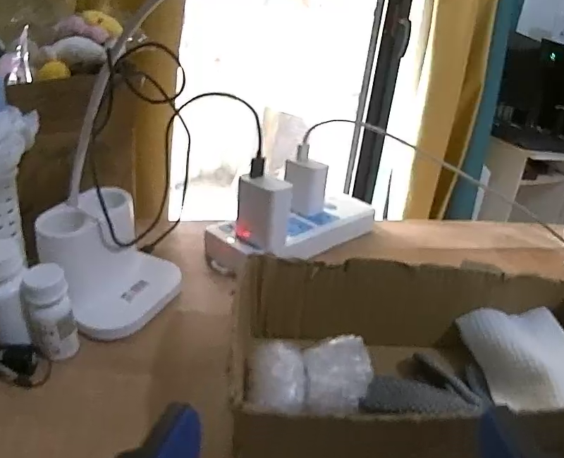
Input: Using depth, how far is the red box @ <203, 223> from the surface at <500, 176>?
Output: no red box in view
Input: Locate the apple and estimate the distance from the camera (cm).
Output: no apple in view
Input: Can you see a white desk lamp?
Output: yes
Input: Is a cardboard box visible?
Output: yes
Input: Find the folded white cloth. Give the pixel, then the depth in cm.
Output: <532, 362>, 23.8 centimeters
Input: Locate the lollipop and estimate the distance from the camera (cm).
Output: not in view
